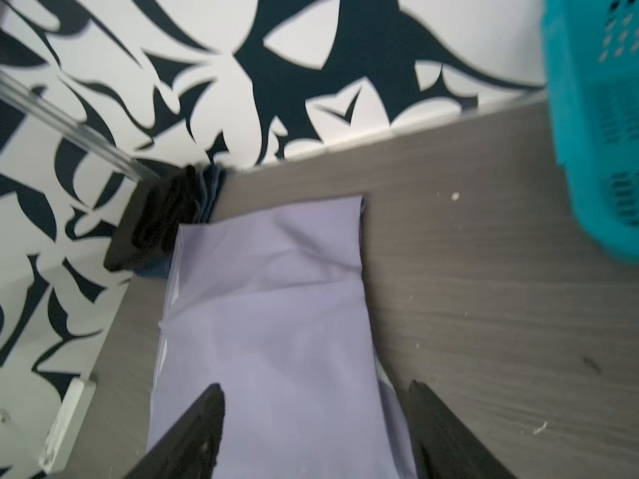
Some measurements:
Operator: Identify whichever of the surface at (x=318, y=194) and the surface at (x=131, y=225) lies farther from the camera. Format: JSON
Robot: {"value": "surface at (x=131, y=225)"}
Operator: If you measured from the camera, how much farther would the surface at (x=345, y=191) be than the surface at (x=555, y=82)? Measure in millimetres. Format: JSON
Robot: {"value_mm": 221}
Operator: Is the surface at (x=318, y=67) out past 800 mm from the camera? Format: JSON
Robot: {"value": false}
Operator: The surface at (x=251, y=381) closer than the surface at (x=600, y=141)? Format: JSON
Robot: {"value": false}
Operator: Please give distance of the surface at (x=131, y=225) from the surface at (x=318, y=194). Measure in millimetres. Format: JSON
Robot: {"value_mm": 374}
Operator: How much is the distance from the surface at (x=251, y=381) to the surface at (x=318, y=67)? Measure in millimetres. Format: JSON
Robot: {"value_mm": 411}
